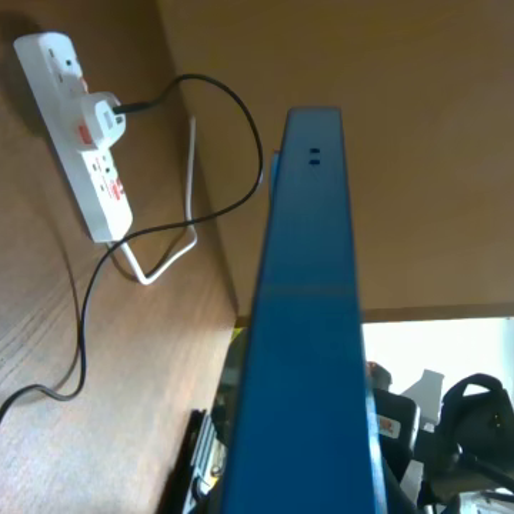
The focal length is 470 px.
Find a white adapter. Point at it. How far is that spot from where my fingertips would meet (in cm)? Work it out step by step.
Where the fingertips would meet: at (316, 422), depth ≈ 9.5 cm
White adapter: at (86, 127), depth ≈ 42.4 cm
Ahead = object depth - fingertip depth = 42.4 - 9.5 = 32.9 cm
Right of the fingertips ≈ -21.5 cm
Down from the fingertips ≈ -15.4 cm
Distance = sqrt(ahead^2 + right^2 + down^2) = sqrt(32.9^2 + (-21.5)^2 + (-15.4)^2) = 42.2 cm
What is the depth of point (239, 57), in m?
0.779
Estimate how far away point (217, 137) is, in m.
0.852
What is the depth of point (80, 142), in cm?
43.2
